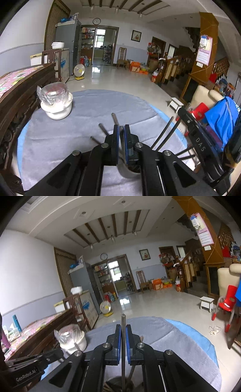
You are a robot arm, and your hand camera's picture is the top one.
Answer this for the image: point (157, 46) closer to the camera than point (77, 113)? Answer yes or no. No
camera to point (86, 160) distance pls ~6.1 cm
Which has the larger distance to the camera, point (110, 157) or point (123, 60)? Point (123, 60)
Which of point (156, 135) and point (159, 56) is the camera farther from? Point (159, 56)
